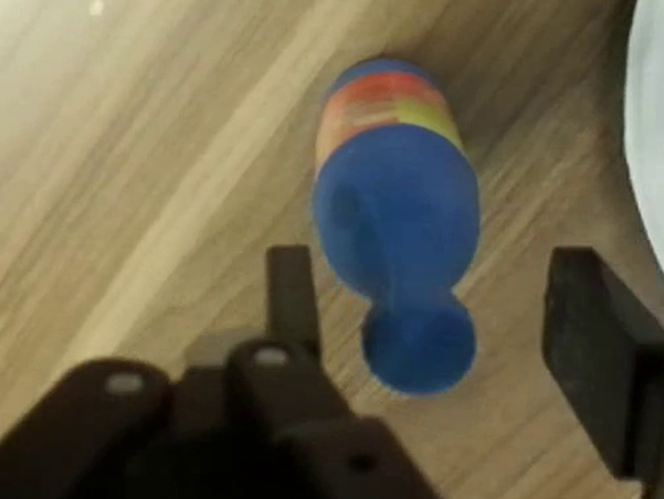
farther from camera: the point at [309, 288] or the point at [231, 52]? It's the point at [231, 52].
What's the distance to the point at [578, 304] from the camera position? Maybe 15.7 cm.
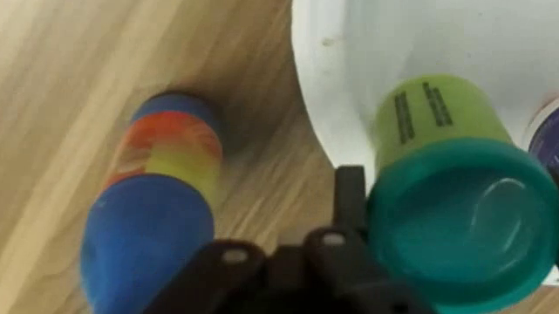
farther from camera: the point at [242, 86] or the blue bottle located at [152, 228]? It's the point at [242, 86].
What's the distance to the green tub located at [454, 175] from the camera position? Maybe 14.4 cm.
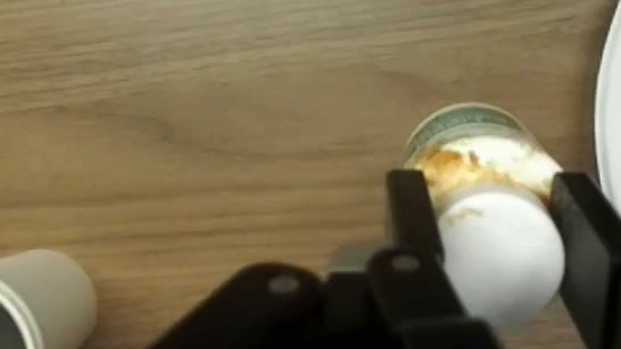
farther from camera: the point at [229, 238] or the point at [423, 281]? It's the point at [229, 238].
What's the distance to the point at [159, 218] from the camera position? Maybe 33.3 cm.
